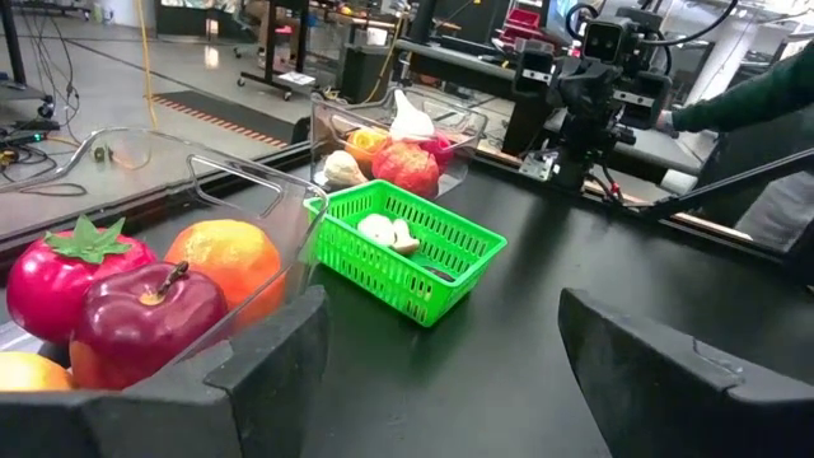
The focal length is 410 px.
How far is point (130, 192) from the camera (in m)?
0.376
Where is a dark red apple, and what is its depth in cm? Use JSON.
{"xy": [157, 304], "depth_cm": 18.4}
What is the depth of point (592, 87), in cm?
49.0
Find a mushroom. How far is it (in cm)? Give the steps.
Position in the image: (402, 235)
Opposite edges: (392, 224), (411, 252)
Apparent size = sqrt((411 - 392)**2 + (252 - 224)**2) = 34 px
Actual size ~ 3.5 cm
Distance = focal length * actual size / apparent size = 410 * 3.5 / 34 = 42.2 cm
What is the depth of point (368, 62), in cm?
350.2
